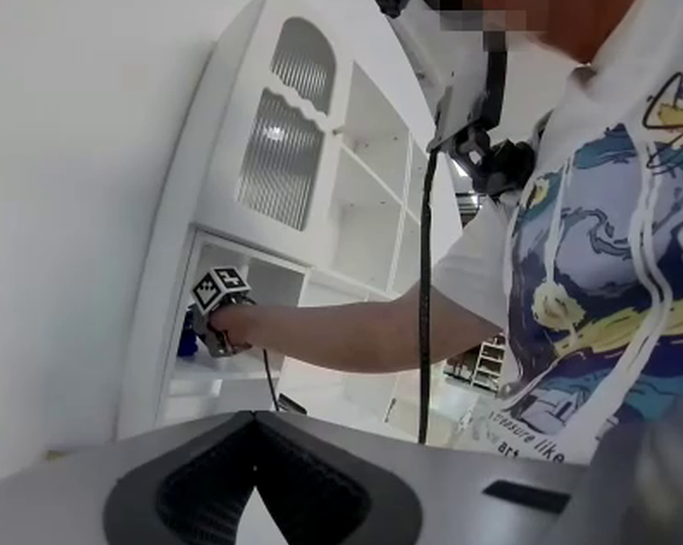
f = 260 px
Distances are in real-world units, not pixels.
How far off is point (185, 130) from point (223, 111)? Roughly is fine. Approx. 22 centimetres
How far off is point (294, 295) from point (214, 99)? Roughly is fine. Approx. 44 centimetres
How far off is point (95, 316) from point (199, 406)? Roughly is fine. Approx. 39 centimetres
